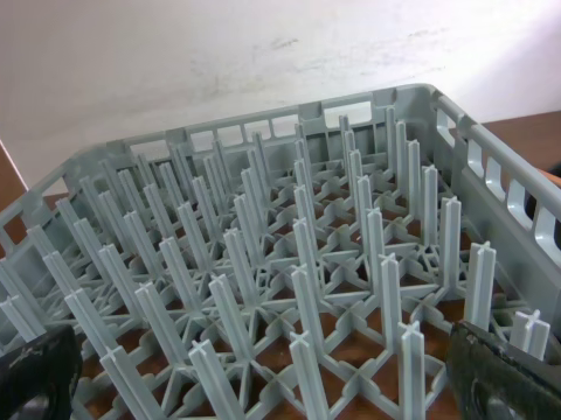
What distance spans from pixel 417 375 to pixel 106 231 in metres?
0.392

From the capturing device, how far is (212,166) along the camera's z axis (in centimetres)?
49.9

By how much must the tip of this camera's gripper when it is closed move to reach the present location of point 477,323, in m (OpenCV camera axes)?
(0.129, 0.038, 0.148)

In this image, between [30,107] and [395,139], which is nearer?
[395,139]

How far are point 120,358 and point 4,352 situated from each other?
0.664ft

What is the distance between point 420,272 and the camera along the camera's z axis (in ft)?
1.050

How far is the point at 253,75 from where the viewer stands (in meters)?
0.565

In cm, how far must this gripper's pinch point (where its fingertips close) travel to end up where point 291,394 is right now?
17.0

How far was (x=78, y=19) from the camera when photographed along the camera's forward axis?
0.537 meters

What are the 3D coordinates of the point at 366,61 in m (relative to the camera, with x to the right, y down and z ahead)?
(0.122, -0.213, 0.547)

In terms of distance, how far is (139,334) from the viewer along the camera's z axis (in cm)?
32.6

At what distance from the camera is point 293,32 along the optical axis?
53.2cm

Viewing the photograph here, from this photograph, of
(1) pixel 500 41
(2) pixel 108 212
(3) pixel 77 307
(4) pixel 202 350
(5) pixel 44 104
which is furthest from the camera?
(5) pixel 44 104

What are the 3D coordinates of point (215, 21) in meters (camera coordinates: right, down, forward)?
(-0.092, -0.266, 0.530)

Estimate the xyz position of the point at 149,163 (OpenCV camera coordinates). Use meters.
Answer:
(-0.194, -0.068, 0.552)

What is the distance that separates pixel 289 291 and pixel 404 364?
0.506ft

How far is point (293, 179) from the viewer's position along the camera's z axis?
50.6cm

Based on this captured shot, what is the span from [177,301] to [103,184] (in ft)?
0.873

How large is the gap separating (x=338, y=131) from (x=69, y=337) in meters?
0.461

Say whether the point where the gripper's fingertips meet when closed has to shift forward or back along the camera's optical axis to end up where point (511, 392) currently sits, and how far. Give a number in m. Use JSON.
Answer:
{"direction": "back", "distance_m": 0.022}

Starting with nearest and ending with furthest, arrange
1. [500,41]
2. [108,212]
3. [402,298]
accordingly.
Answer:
[402,298]
[108,212]
[500,41]

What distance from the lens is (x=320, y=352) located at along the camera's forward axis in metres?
0.264

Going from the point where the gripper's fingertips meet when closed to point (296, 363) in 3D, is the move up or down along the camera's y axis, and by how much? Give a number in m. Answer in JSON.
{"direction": "down", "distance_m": 0.046}

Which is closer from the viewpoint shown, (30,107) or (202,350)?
(202,350)

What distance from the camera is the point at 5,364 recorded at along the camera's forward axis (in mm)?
69

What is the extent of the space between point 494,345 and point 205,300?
0.946 feet

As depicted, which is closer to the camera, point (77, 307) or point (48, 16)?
point (77, 307)
